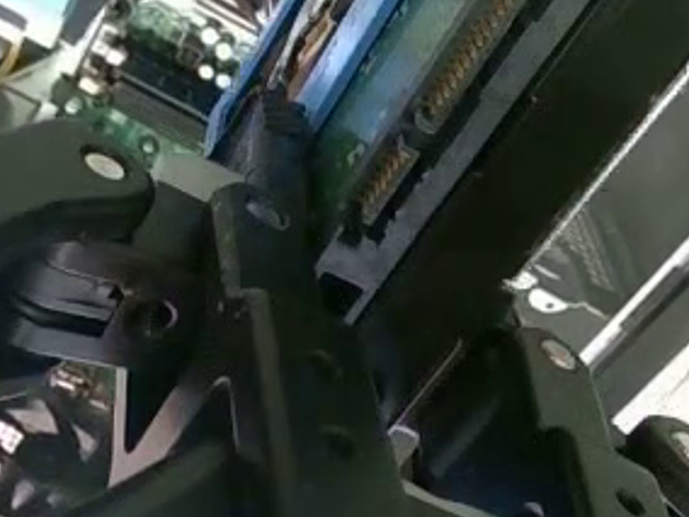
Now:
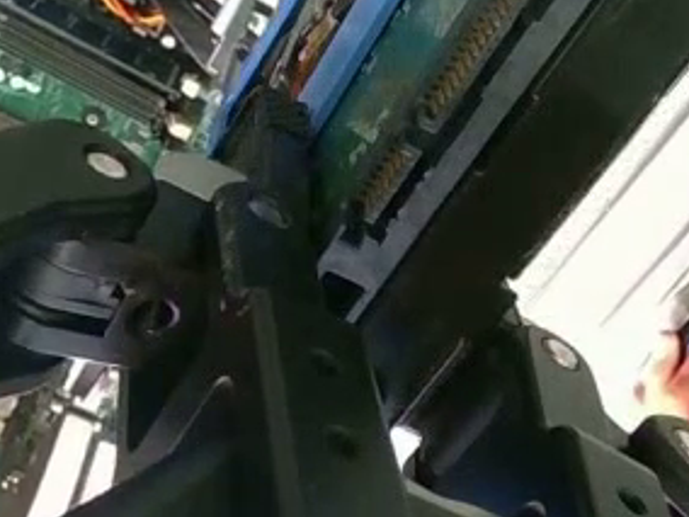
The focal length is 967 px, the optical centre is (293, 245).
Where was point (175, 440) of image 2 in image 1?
on the gripper
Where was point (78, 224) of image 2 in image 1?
on the gripper
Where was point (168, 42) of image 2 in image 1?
hidden
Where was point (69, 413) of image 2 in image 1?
hidden
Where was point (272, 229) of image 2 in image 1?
on the gripper
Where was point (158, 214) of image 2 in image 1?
on the gripper
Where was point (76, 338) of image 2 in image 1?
on the gripper
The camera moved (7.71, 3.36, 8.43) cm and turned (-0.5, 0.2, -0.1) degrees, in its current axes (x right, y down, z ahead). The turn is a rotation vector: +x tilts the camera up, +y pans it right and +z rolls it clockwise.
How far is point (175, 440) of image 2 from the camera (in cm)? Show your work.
Match in image 1: it moves with the camera, so can't triangulate
Estimated depth ≈ 9.8 cm
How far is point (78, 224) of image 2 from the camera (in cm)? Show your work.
Match in image 1: it moves with the camera, so can't triangulate
Estimated depth ≈ 10.3 cm
